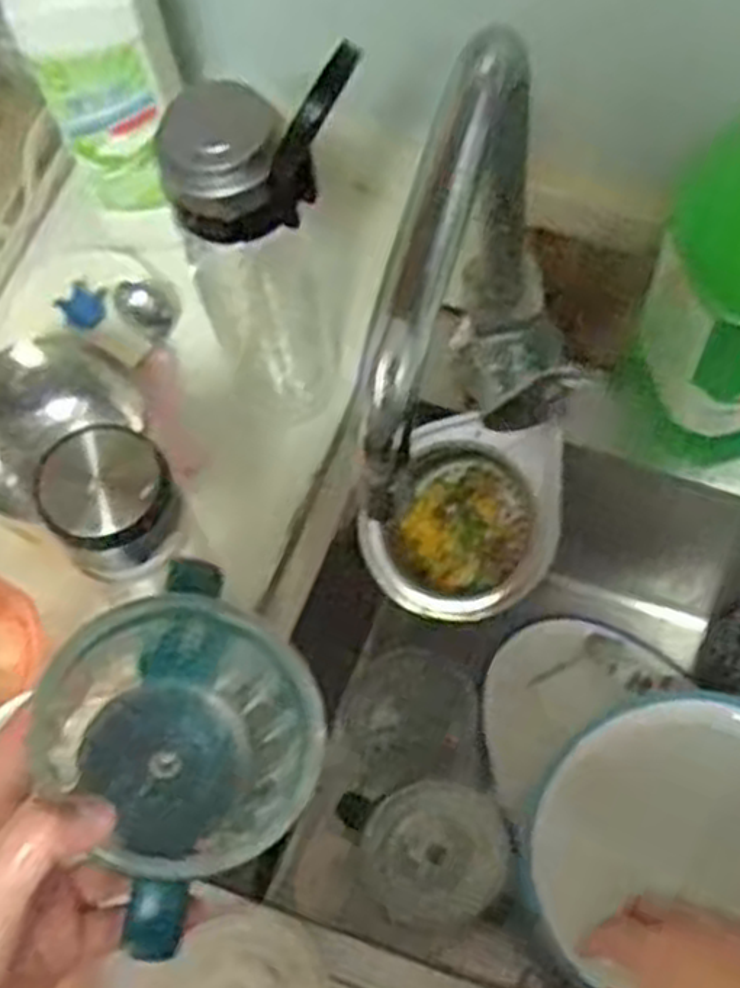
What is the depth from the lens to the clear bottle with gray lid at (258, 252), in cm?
61.6
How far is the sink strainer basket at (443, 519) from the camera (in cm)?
73.5
